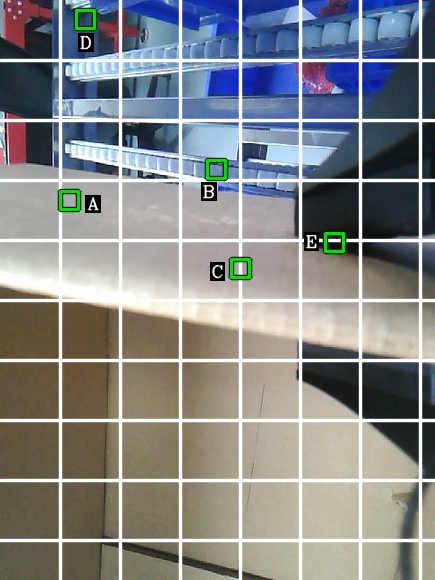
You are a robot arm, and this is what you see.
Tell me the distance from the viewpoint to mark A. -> 0.132 meters.
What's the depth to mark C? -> 0.084 meters.
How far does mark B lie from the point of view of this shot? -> 0.718 meters.
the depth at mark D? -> 0.911 meters.
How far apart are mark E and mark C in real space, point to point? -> 0.027 meters.
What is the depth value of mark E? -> 0.098 meters.
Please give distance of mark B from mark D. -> 0.467 meters.
